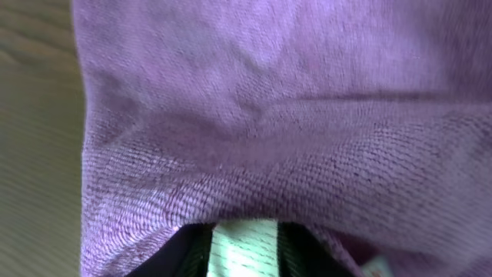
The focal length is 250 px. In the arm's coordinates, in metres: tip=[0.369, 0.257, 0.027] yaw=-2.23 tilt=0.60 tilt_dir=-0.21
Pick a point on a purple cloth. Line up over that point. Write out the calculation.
Purple cloth: at (290, 110)
Where the gripper would land: (266, 210)
Error right in the image ≈ 0.015 m
Error up in the image ≈ 0.053 m
Image right, in the arm's axes = (cos(yaw), sin(yaw)) = (cos(-2.23), sin(-2.23)) = (-0.612, -0.790)
Image up, in the arm's axes = (-sin(yaw), cos(yaw)) = (0.790, -0.612)
Move = error right × image right + error up × image up = 0.015 × (-0.612, -0.790) + 0.053 × (0.790, -0.612) = (0.033, -0.044) m
New position = tip + move = (0.369, 0.257) + (0.033, -0.044) = (0.402, 0.213) m
Length of the move = √(0.033² + (-0.044)²) = 0.055 m
Lined up before moving (within 0.02 m)? 0.055 ≥ 0.02, so no
